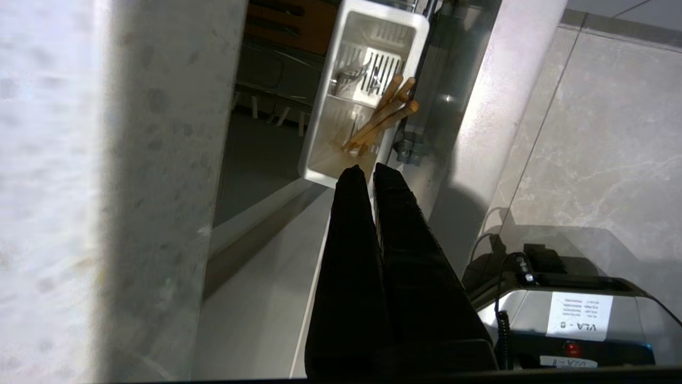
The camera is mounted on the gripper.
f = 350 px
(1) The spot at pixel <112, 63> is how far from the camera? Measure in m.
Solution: It's about 0.065 m away.
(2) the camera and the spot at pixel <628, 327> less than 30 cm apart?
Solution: No
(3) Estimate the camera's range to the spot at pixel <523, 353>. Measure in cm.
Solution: About 68.7 cm from the camera.
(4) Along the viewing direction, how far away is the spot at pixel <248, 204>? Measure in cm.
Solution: Somewhere near 23.8 cm.
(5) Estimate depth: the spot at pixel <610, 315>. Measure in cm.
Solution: Depth: 61.9 cm.
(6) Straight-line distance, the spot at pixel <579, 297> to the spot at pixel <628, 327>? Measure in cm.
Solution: ~10.4 cm
